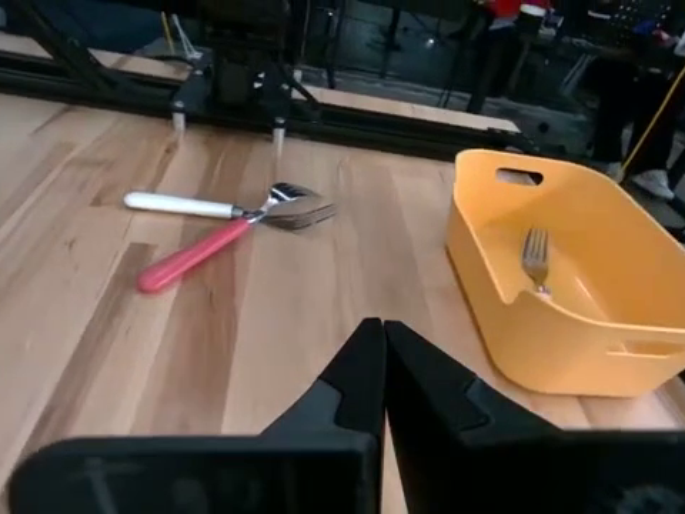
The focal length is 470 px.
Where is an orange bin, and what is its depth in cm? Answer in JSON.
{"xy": [592, 279], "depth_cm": 38.8}
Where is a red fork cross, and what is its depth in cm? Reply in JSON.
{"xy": [229, 227], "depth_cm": 35.8}
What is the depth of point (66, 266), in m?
0.310
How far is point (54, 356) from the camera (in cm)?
25.6
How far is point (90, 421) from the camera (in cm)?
23.1
